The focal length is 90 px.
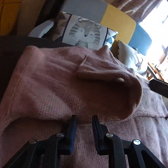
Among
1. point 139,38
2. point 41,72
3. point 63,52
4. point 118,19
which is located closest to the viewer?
point 41,72

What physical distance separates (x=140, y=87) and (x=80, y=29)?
0.638m

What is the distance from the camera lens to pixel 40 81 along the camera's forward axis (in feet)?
0.435

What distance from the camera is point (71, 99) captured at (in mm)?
134

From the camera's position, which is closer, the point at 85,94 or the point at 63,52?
the point at 85,94

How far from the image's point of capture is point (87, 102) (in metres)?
0.139

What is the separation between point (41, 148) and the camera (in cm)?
5.6

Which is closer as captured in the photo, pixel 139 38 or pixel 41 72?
pixel 41 72

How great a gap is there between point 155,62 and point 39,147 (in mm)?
1723

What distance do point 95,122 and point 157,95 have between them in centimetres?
36.4

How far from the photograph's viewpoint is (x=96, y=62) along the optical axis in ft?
0.689

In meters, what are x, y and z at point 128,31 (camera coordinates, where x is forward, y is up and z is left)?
(0.742, 0.551, -0.449)

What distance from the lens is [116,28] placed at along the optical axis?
2.352 ft

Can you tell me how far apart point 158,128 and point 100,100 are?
240 millimetres

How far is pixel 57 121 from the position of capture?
11.2cm

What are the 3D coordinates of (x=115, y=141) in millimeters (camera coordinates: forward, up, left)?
(63, -48, -27)

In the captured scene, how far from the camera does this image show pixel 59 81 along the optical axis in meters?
0.147
